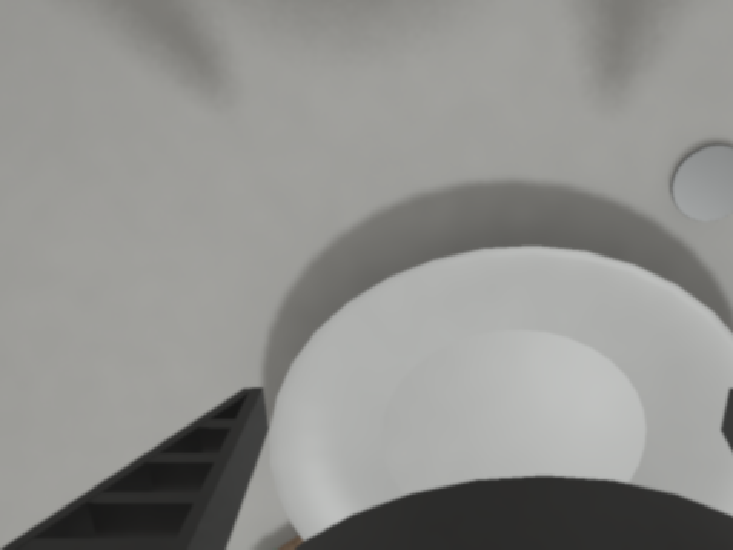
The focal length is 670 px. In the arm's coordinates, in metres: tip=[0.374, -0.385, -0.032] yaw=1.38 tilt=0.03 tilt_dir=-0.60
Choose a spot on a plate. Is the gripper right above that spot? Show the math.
Plate: at (509, 386)
Where the gripper would land: (484, 282)
Offset right in the image ≈ 0.010 m
Offset up in the image ≈ -0.046 m
Image right, in the arm's axes = (cos(yaw), sin(yaw)) = (cos(1.38), sin(1.38)) = (0.190, 0.982)
Image up, in the arm's axes = (-sin(yaw), cos(yaw)) = (-0.982, 0.190)
Move = offset right × image right + offset up × image up = 0.010 × (0.190, 0.982) + (-0.046) × (-0.982, 0.190) = (0.047, 0.001) m
Goal = tip + move = (0.374, -0.385) + (0.047, 0.001) = (0.421, -0.384) m
Length of the move = √(0.047² + 0.001²) = 0.047 m
Lined up (within 0.02 m)? 0.047 ≥ 0.02, so no
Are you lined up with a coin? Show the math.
Coin: at (712, 182)
Where the gripper would land: (484, 282)
Offset right in the image ≈ 0.067 m
Offset up in the image ≈ 0.028 m
Image right, in the arm's axes = (cos(yaw), sin(yaw)) = (cos(1.38), sin(1.38)) = (0.190, 0.982)
Image up, in the arm's axes = (-sin(yaw), cos(yaw)) = (-0.982, 0.190)
Move = offset right × image right + offset up × image up = 0.067 × (0.190, 0.982) + 0.028 × (-0.982, 0.190) = (-0.015, 0.071) m
Goal = tip + move = (0.374, -0.385) + (-0.015, 0.071) = (0.359, -0.314) m
Length of the move = √((-0.015)² + 0.071²) = 0.073 m
Lined up (within 0.02 m)? 0.073 ≥ 0.02, so no
